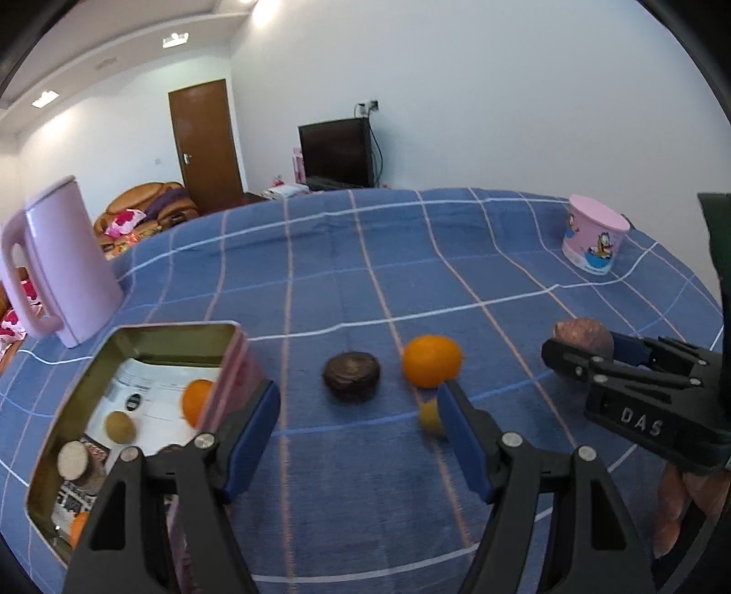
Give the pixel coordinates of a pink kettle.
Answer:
(60, 261)

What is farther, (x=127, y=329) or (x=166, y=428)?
(x=127, y=329)

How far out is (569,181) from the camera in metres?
0.74

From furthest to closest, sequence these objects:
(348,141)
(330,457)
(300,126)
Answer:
(300,126) → (348,141) → (330,457)

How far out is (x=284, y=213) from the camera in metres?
0.34

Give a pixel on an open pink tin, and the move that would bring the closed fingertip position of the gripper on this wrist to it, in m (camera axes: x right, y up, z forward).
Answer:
(235, 361), offset (-0.073, 0.005, 0.026)

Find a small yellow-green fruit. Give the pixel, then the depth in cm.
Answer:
(430, 417), 14.4 cm

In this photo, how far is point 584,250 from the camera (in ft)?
0.91

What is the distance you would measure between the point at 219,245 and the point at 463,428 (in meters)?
0.35

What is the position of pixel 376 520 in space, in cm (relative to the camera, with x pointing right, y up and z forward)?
(1.0, -10.5, 11.2)

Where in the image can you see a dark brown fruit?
[351, 376]

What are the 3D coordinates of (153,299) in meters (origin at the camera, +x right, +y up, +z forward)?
(-0.272, 0.018, 0.299)

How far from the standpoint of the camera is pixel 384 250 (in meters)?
0.33

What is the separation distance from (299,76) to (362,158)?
1.20m

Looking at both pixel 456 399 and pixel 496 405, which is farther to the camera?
pixel 496 405

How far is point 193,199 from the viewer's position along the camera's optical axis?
10.903 ft

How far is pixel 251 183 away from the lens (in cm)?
357.2

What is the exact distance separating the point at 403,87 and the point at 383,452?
1587mm

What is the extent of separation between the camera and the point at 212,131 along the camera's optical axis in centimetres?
300.0

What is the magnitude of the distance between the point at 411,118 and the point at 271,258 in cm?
132.7

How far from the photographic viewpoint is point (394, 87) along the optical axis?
1129 mm
